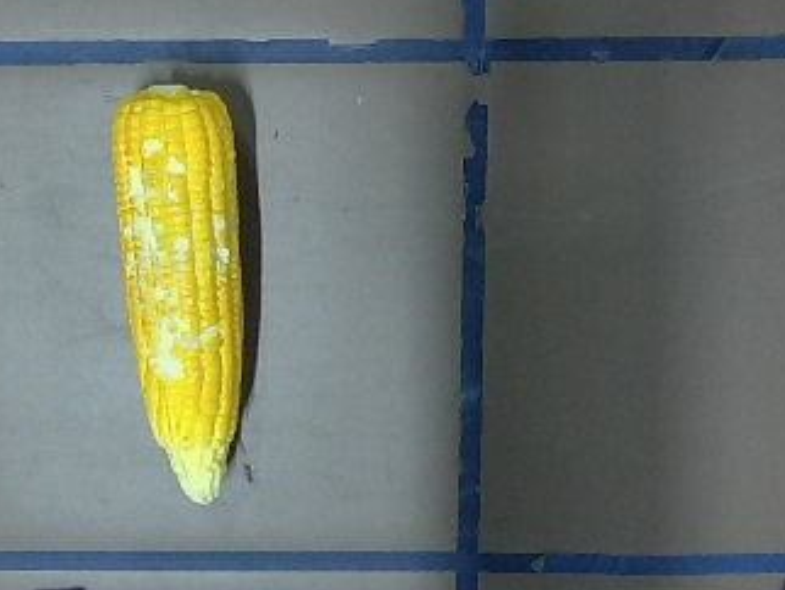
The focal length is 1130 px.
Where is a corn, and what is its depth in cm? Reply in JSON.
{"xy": [171, 135], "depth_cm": 45.1}
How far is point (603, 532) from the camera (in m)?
0.529
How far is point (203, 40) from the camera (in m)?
0.487
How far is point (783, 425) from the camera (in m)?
0.516
